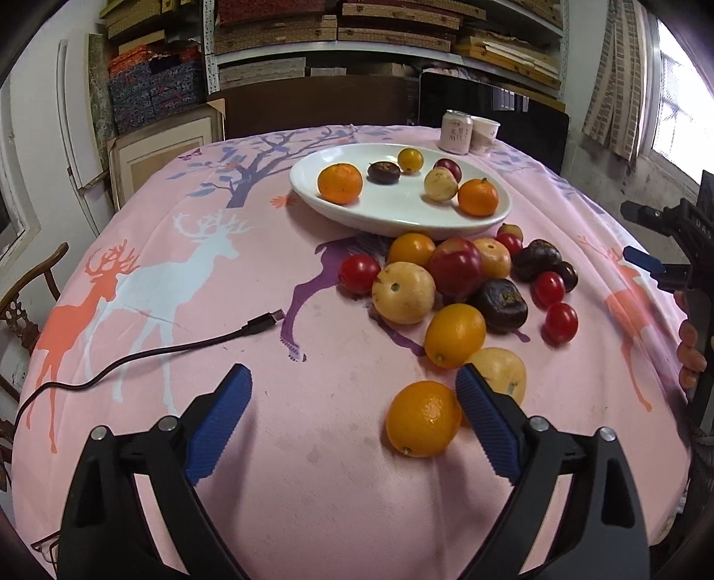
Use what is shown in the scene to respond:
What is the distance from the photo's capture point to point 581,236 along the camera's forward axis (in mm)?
266

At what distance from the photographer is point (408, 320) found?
168 mm

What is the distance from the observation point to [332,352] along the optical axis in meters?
0.168

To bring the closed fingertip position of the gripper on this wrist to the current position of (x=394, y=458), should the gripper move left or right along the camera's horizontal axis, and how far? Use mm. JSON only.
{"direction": "right", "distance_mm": 21}

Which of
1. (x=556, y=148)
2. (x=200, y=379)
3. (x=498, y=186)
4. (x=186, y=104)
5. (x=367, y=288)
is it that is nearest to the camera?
(x=200, y=379)

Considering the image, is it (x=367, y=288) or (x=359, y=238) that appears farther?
(x=359, y=238)

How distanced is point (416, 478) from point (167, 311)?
204mm

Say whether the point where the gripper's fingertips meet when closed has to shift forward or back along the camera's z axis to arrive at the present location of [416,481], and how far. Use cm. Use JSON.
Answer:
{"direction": "back", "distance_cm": 2.1}

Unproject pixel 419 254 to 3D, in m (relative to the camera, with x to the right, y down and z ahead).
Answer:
(0.049, -0.028, 0.195)

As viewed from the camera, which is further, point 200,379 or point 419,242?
point 419,242

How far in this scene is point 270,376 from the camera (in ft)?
0.501

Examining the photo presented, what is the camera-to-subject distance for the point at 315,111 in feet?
3.313

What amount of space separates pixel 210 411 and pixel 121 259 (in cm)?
26.2

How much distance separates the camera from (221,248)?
239 mm

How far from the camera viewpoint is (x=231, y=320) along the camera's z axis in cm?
18.1

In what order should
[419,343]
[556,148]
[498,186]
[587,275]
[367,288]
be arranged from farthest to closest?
[556,148]
[498,186]
[587,275]
[367,288]
[419,343]

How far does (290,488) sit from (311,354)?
0.270 ft

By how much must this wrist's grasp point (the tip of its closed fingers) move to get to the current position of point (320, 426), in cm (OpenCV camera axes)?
(-1.7, 3.5, 0.2)

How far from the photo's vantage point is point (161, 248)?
0.762 ft

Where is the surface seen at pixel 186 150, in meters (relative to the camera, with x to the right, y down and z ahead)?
(-0.739, -0.636, 0.933)

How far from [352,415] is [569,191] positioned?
0.563 meters

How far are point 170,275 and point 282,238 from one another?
0.367 ft

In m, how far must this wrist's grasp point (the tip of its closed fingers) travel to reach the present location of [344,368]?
0.031

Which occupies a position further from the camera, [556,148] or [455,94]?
[556,148]

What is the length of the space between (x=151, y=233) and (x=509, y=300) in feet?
1.196

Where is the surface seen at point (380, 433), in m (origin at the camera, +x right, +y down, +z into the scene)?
(0.015, 0.074, 0.130)

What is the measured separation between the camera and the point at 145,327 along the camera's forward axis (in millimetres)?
166
